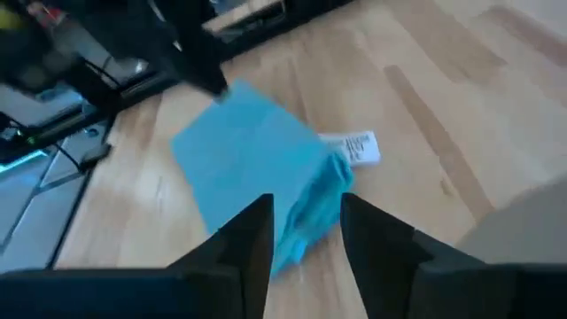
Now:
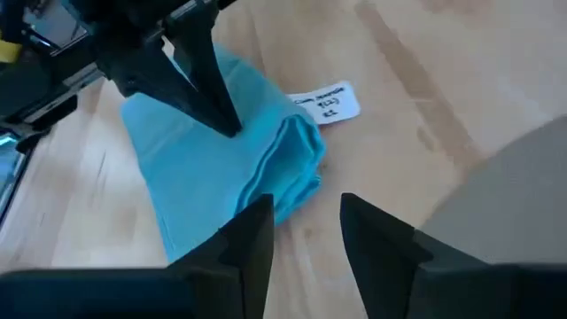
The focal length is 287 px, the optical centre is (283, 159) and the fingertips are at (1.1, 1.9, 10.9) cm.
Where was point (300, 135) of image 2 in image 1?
[336, 168]
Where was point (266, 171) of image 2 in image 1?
[308, 199]
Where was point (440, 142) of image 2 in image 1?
[459, 192]
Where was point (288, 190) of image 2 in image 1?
[325, 212]
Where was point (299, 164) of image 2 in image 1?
[334, 193]
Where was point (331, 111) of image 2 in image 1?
[357, 156]
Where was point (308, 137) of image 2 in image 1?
[341, 170]
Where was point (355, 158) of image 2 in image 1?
[380, 198]
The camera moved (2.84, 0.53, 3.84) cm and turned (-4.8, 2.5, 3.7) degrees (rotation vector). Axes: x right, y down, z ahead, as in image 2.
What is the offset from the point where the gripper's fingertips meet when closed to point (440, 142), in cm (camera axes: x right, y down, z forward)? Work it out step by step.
Same point in image 1: (459, 192)
Lens distortion: small, but the parallax is too slight for a reliable depth
Estimated depth ~ 15.9 cm
Right of the camera = (x - centre x) * depth / focal length = (440 - 283) * 15.9 / 287 = 8.7 cm
Down from the camera = (y - centre y) * depth / focal length = (142 - 159) * 15.9 / 287 = -0.9 cm
From the fingertips = (right, down, depth) - fingertips = (8.7, -0.9, 15.9) - (1.1, 1.9, 10.9) = (7.6, -2.8, 5.0) cm
Between the fingers? no
